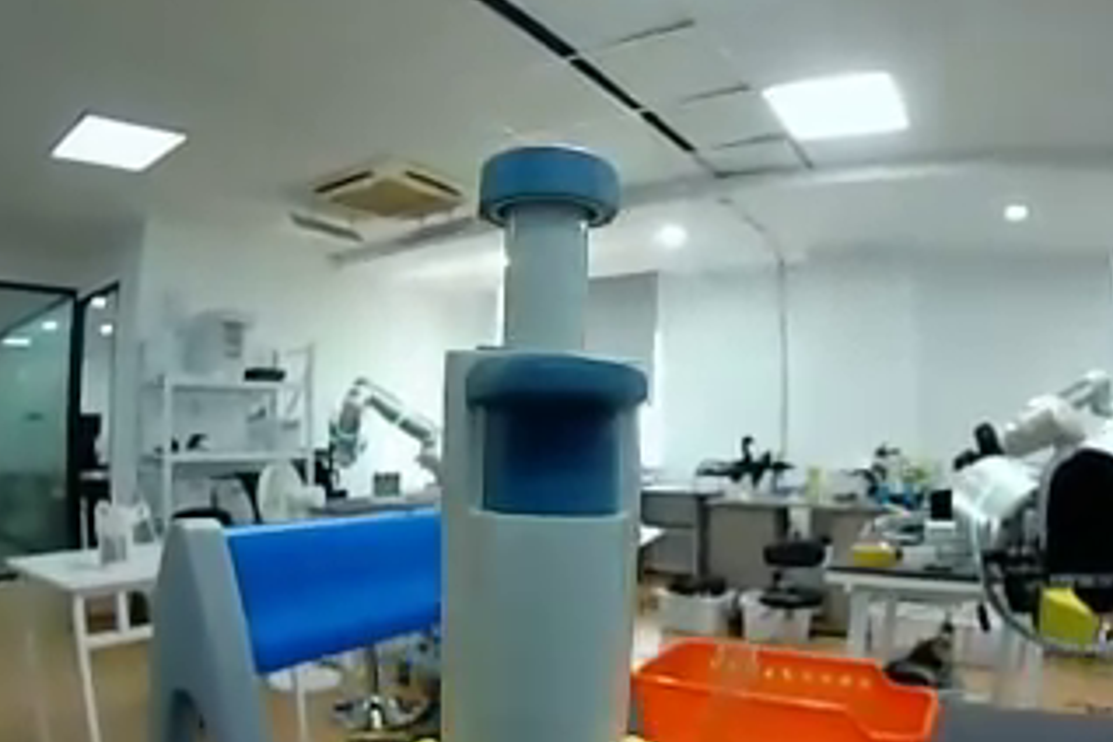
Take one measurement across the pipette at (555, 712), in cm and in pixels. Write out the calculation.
Real size ≈ 2.0 cm
Opposite edges: (442, 703), (627, 718)
Apparent size = √((627 - 442)² + (718 - 703)²) = 186 px
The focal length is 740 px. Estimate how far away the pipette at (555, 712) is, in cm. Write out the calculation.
Distance = focal length · real size / apparent size = 740 · 2.0 / 186 = 8.0 cm
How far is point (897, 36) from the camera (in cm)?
220.7
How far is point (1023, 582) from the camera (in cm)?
38.5
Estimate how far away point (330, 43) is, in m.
2.51
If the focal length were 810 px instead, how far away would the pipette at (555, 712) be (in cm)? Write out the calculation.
Distance = focal length · real size / apparent size = 810 · 2.0 / 186 = 8.7 cm
